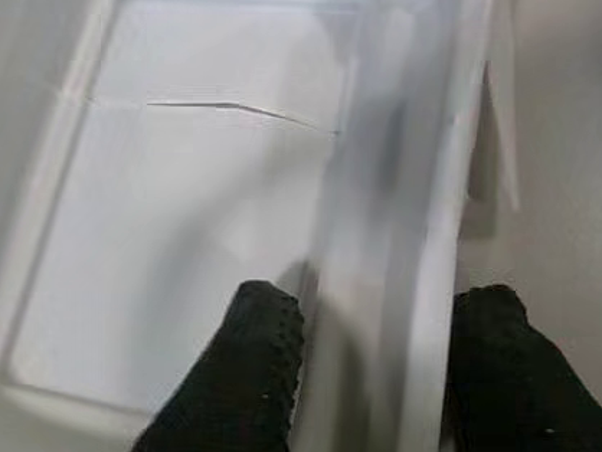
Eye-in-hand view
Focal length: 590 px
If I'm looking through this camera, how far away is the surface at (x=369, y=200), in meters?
0.116 m
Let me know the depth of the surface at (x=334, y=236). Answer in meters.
0.120 m
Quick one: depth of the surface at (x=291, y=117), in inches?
5.3 in
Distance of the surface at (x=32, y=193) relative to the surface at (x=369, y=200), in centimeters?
8.1 cm
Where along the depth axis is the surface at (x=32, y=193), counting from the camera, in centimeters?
14.2 cm
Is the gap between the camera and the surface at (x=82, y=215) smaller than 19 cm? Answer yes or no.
yes
